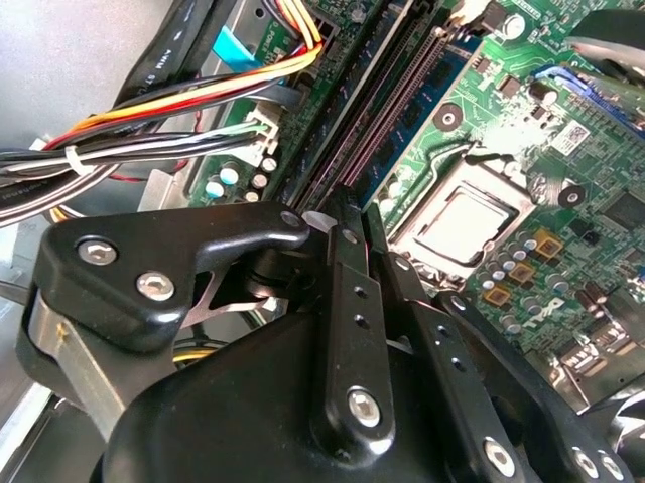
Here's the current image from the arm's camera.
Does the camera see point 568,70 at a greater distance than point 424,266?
no
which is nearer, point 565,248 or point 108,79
point 108,79
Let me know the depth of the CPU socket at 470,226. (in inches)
7.4 inches
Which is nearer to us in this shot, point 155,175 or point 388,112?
point 388,112
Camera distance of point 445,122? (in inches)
6.5 inches
